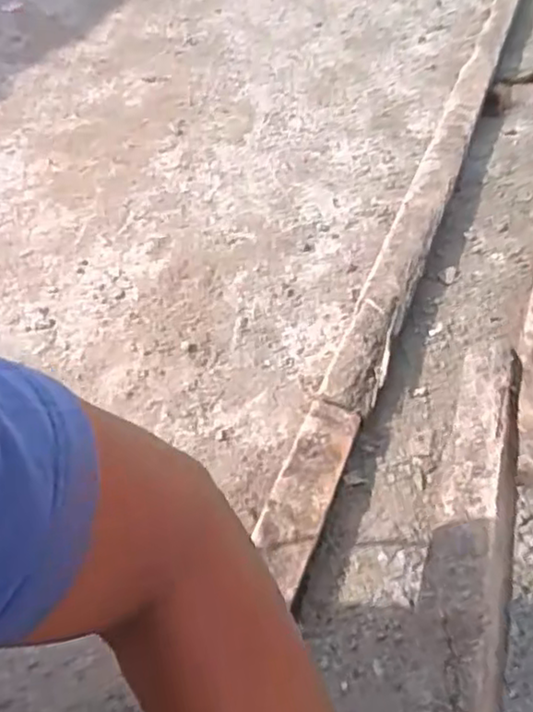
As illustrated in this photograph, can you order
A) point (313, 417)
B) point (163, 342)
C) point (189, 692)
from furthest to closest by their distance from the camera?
point (163, 342), point (313, 417), point (189, 692)

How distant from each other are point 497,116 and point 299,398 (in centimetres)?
70.5

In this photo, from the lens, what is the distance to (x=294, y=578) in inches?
24.36

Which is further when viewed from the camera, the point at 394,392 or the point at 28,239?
the point at 28,239

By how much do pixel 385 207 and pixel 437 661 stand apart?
27.46 inches

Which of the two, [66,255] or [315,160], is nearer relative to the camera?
[66,255]

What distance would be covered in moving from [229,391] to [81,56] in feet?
2.753

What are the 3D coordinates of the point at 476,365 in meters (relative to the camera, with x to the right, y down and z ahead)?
(0.179, 0.008, 0.555)

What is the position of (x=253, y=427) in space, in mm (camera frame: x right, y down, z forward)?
(-14, 79, 756)

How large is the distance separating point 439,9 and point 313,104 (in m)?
0.505

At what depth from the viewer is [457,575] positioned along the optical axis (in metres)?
0.455

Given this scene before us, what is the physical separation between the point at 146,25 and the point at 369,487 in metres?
1.055

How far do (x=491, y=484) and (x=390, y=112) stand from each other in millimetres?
860

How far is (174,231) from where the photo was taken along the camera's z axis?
37.72 inches

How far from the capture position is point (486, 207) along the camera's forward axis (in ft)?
3.226

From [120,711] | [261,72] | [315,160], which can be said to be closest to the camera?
[120,711]

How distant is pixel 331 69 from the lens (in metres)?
1.244

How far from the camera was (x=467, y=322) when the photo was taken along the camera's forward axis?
2.758 ft

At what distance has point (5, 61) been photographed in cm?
123.2

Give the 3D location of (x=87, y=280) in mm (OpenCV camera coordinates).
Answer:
(-238, -101, 895)

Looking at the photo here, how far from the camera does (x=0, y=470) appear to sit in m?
0.189

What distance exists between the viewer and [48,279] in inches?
35.24
